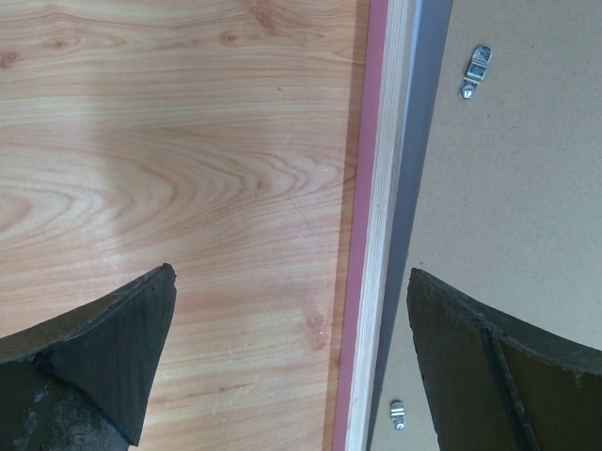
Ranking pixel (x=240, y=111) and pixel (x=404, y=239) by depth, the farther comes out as pixel (x=404, y=239).
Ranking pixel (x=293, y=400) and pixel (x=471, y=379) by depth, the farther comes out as pixel (x=293, y=400).
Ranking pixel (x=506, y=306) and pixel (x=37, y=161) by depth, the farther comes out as pixel (x=506, y=306).
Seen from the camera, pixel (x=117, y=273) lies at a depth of 0.210 meters.
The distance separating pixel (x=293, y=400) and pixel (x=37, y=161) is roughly 0.203 meters.
